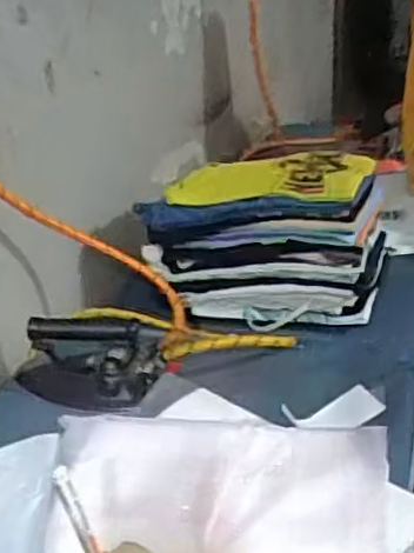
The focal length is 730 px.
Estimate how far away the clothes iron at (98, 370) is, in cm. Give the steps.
Edges: (17, 371), (159, 377)
Real size across the view ~ 20.4 cm
Apparent size = sqrt((159 - 17)**2 + (377 - 371)**2) = 142 px
Depth = focal length * real size / apparent size = 730 * 20.4 / 142 = 104.9 cm
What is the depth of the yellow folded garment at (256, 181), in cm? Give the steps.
Edges: (176, 181), (370, 176)
Real size across the view ~ 34.2 cm
Apparent size = sqrt((370 - 176)**2 + (181 - 176)**2) = 194 px
Depth = focal length * real size / apparent size = 730 * 34.2 / 194 = 128.7 cm
